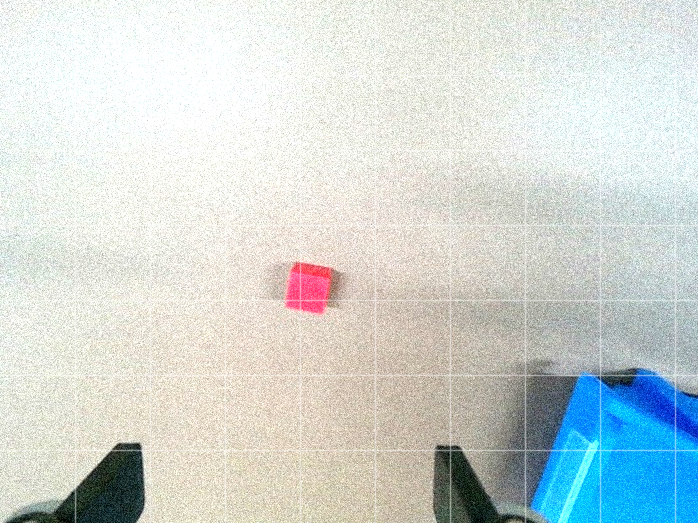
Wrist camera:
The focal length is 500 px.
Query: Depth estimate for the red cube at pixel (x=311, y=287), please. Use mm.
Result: 445 mm
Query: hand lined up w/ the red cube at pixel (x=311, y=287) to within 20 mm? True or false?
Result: False
